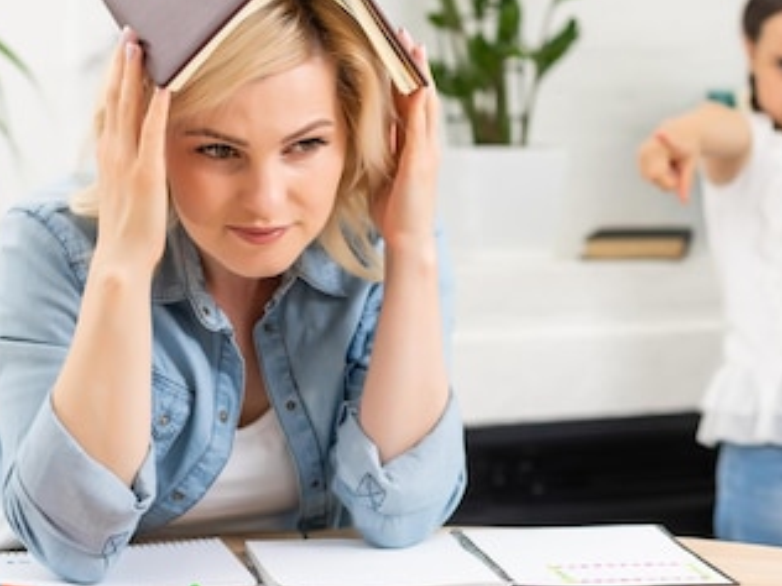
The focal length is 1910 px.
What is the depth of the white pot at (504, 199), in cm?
314.1
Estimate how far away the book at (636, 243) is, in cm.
327.3
